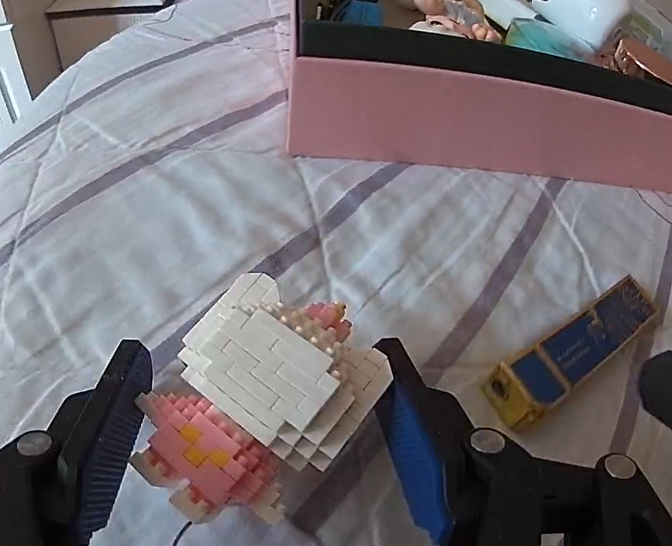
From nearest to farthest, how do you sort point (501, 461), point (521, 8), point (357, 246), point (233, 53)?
point (501, 461)
point (357, 246)
point (233, 53)
point (521, 8)

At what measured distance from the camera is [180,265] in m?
0.15

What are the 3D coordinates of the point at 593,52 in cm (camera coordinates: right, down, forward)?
(15.8, -12.3, 23.1)

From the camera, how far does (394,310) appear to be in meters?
0.15

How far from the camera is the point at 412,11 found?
28.3cm

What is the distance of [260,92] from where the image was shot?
8.31 inches

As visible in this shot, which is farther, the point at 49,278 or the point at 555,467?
the point at 49,278

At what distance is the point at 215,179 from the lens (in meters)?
0.17

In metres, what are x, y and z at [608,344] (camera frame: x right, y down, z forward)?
(0.091, 0.025, 0.139)

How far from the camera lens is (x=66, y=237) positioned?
0.474 feet

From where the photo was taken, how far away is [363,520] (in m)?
0.11

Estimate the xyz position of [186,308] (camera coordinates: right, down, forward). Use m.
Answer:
(-0.044, 0.011, 0.138)

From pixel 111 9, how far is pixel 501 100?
1.03 metres

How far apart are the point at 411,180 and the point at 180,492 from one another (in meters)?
0.14

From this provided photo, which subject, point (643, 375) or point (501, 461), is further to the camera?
point (643, 375)

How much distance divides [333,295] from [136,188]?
8.2 centimetres

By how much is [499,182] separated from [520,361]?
0.09 metres

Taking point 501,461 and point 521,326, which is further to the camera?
point 521,326

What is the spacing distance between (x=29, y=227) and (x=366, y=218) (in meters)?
0.12

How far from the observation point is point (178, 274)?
14.5 cm

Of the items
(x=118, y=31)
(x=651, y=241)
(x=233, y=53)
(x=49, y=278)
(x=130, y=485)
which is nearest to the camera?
(x=130, y=485)

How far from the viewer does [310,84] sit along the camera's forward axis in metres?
0.17

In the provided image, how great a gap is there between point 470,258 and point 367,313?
0.05 metres
